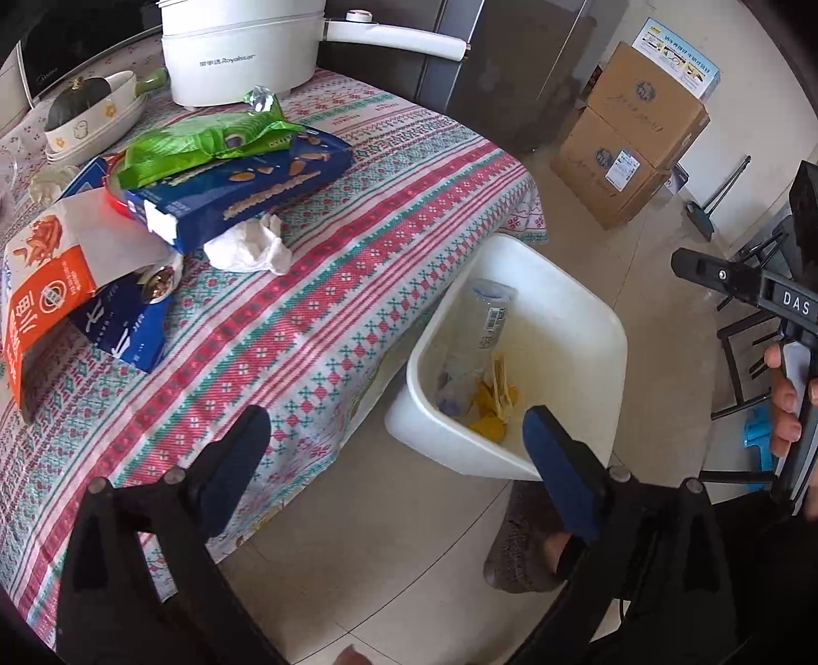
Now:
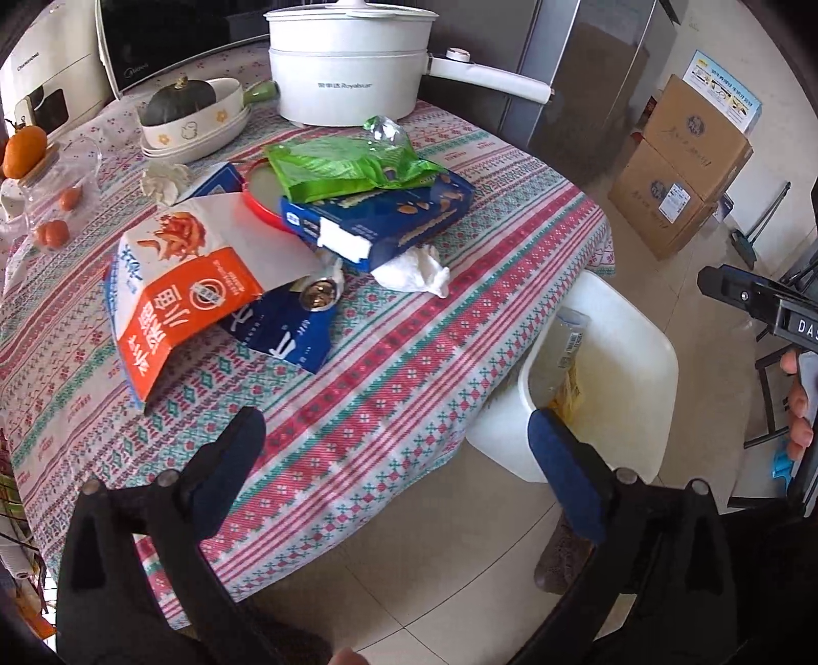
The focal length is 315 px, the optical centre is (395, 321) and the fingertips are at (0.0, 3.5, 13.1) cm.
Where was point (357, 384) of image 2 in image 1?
[188, 383]
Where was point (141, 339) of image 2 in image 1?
[11, 347]
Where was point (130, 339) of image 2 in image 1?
[7, 348]
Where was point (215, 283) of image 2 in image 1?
[60, 284]
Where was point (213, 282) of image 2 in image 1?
[59, 284]
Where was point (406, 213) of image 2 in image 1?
[239, 181]
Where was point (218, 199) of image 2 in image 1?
[83, 197]
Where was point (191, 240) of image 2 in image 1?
[50, 243]
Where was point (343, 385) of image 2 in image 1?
[176, 384]
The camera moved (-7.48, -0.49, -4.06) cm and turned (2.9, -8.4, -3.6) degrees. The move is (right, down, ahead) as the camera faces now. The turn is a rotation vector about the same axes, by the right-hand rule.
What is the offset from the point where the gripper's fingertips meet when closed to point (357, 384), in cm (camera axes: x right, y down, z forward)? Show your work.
Match in image 1: (188, 383)
Lens distortion: too large to triangulate
Depth ≈ 20.9 cm
Right of the camera = (x − centre x) × depth / focal length = (357 − 395) × 20.9 / 315 = -2.5 cm
Down from the camera = (y − centre y) × depth / focal length = (384 − 321) × 20.9 / 315 = 4.2 cm
Offset = (right, down, depth) − fingertips = (-2.5, 4.2, 20.9) − (0.0, 3.5, 13.1) = (-2.5, 0.7, 7.8) cm
Between the fingers? no
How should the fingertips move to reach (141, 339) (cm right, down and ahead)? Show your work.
Match in image 1: (11, 347)
Lens distortion: too large to triangulate
Depth ≈ 15.6 cm
Right of the camera ≈ -16.6 cm
Down from the camera ≈ 1.1 cm
Offset = (right, down, depth) − fingertips = (-16.6, 1.1, 15.6) − (0.0, 3.5, 13.1) = (-16.6, -2.4, 2.5) cm
Between the fingers? no
